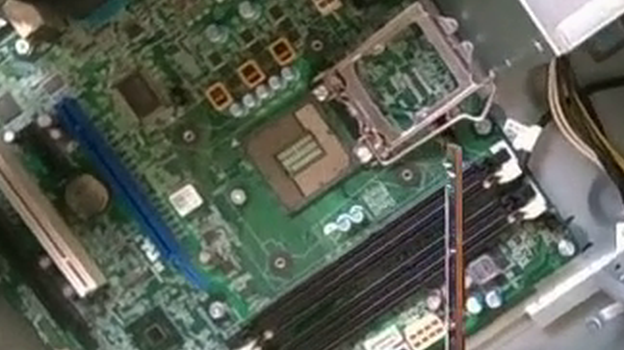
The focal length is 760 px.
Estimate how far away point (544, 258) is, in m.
0.374
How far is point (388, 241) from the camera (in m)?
0.365
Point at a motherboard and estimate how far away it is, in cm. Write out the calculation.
Position in the image: (193, 175)
Edge pixels: (36, 329), (460, 40)
Apparent size = √((460 − 36)² + (329 − 40)²) = 513 px
Actual size ≈ 24.8 cm
Distance from the camera = focal length × actual size / apparent size = 760 × 24.8 / 513 = 36.7 cm
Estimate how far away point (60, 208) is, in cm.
36.5
